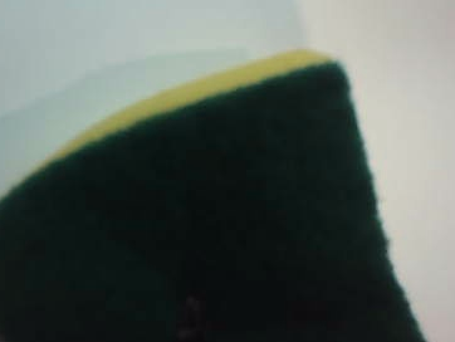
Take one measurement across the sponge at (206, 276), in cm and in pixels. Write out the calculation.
Physical size ≈ 6.5 cm
Opposite edges: (9, 341), (379, 221)
Size in pixels = √((379 − 9)² + (341 − 221)²) = 389 px
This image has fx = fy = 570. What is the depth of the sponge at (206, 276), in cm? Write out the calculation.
Depth = focal length × physical size ÷ size in pixels = 570 × 6.5 ÷ 389 = 9.5 cm
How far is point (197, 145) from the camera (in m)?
0.086
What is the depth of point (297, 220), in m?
0.093
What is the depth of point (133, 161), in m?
0.081
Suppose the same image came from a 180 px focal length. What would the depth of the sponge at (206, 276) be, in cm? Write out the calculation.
Depth = focal length × physical size ÷ size in pixels = 180 × 6.5 ÷ 389 = 3.0 cm
